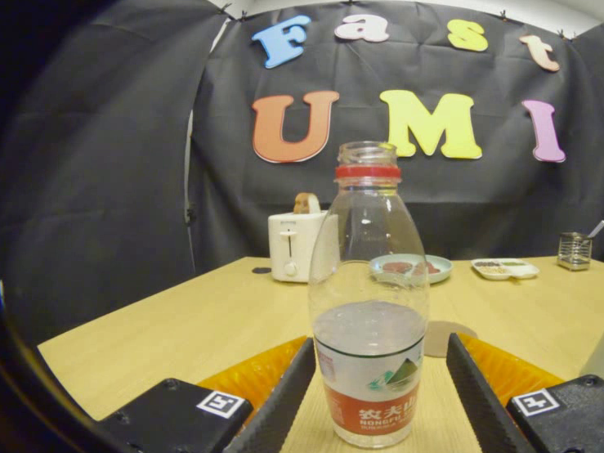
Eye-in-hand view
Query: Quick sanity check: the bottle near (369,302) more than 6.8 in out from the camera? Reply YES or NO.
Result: NO
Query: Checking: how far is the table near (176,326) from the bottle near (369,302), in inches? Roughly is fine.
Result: Around 15 in.
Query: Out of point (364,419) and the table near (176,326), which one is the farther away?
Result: The table near (176,326), I'd say.
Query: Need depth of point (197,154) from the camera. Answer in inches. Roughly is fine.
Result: 38 in or so.
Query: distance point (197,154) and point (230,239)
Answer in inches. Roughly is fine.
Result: Roughly 16 in in a straight line.
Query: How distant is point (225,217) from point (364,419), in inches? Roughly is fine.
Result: Approximately 36 in.
